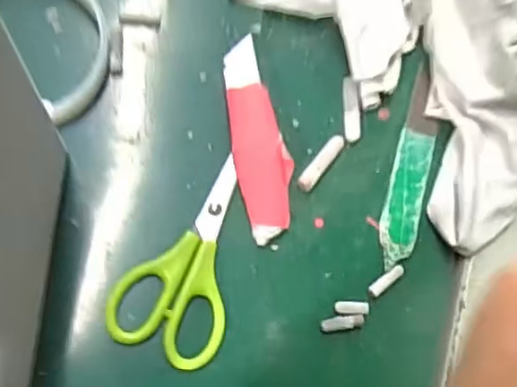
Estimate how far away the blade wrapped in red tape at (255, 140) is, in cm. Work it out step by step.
Endpoints: (233, 46), (280, 234)
Actual span ~ 9.9 cm
Apparent span = sqrt((280 - 233)**2 + (234 - 46)**2) = 194 px
Focal length ~ 650 px
Depth = focal length * actual span / apparent span = 650 * 9.9 / 194 = 33.2 cm
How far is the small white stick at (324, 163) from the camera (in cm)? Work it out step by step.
Endpoints: (342, 135), (300, 189)
Actual span ~ 3.6 cm
Apparent span = sqrt((342 - 300)**2 + (189 - 135)**2) = 68 px
Depth = focal length * actual span / apparent span = 650 * 3.6 / 68 = 34.4 cm
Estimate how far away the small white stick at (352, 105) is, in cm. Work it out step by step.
Endpoints: (349, 76), (352, 143)
Actual span ~ 3.6 cm
Apparent span = sqrt((352 - 349)**2 + (143 - 76)**2) = 67 px
Depth = focal length * actual span / apparent span = 650 * 3.6 / 67 = 34.9 cm
